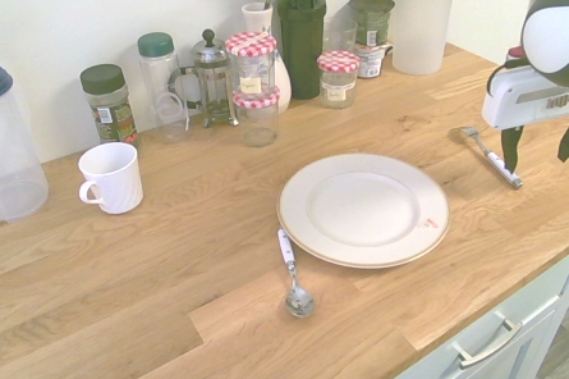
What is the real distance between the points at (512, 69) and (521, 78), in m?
0.016
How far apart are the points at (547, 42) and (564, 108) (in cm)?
22.1
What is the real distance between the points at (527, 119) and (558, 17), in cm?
22.2
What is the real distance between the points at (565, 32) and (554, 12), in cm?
2.4
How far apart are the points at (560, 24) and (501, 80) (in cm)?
16.8
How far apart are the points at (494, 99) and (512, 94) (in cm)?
2.2
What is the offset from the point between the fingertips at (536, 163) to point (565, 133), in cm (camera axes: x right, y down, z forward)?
3.5, -4.3, -1.9
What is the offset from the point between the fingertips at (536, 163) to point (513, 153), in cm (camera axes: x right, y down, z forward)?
-5.1, -1.4, -3.9
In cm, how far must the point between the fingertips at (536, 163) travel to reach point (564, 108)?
11.0
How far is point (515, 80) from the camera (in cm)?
62.9
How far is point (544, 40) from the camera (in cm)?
48.9
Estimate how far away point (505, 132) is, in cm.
70.8
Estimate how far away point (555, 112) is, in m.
0.673
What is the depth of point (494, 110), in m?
0.653
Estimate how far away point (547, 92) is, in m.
0.654
